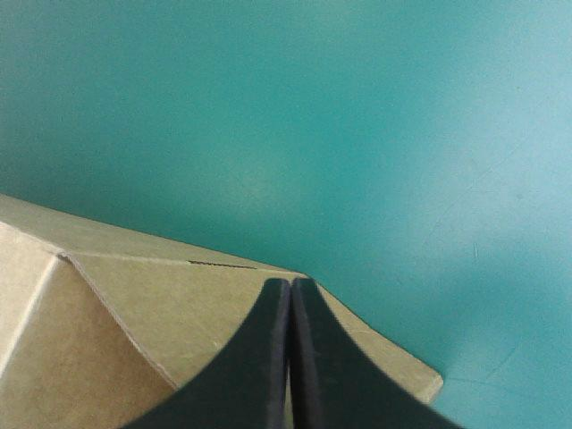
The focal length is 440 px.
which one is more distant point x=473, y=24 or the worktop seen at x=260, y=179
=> worktop seen at x=260, y=179
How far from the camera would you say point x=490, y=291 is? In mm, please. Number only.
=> 241
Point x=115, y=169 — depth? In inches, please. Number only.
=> 15.1
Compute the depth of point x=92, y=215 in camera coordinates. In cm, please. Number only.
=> 39.1
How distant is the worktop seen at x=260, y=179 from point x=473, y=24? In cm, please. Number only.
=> 16.5
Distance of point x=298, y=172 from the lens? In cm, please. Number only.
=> 30.2
